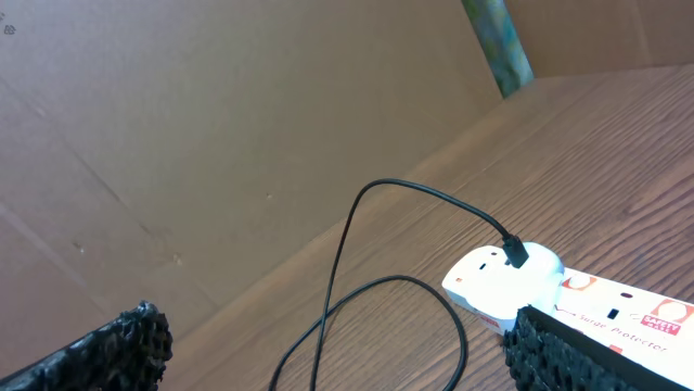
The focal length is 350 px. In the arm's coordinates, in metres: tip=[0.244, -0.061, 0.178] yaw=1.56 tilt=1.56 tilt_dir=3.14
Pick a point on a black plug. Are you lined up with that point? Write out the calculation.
Black plug: at (516, 254)
Going straight down, the gripper lands: below the picture
Offset right in the picture ≈ 0.063 m
Offset up in the picture ≈ 0.142 m
Picture right, in the arm's axes = (cos(yaw), sin(yaw)) = (cos(1.56), sin(1.56)) = (0.011, 1.000)
Picture up, in the arm's axes = (-sin(yaw), cos(yaw)) = (-1.000, 0.011)
Move = offset right × picture right + offset up × picture up = 0.063 × (0.011, 1.000) + 0.142 × (-1.000, 0.011) = (-0.141, 0.065) m
Goal = tip + move = (0.244, -0.061) + (-0.141, 0.065) = (0.103, 0.004) m
Distance to move = √((-0.141)² + 0.065²) = 0.155 m
Lined up (within 0.02 m)? 0.155 ≥ 0.02, so no
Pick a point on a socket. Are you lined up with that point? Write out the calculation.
Socket: at (510, 285)
Going straight down, the gripper lands: below the picture
Offset right in the picture ≈ 0.050 m
Offset up in the picture ≈ 0.136 m
Picture right, in the arm's axes = (cos(yaw), sin(yaw)) = (cos(1.56), sin(1.56)) = (0.011, 1.000)
Picture up, in the arm's axes = (-sin(yaw), cos(yaw)) = (-1.000, 0.011)
Move = offset right × picture right + offset up × picture up = 0.050 × (0.011, 1.000) + 0.136 × (-1.000, 0.011) = (-0.135, 0.051) m
Goal = tip + move = (0.244, -0.061) + (-0.135, 0.051) = (0.109, -0.010) m
Distance to move = √((-0.135)² + 0.051²) = 0.144 m
Lined up (within 0.02 m)? 0.144 ≥ 0.02, so no
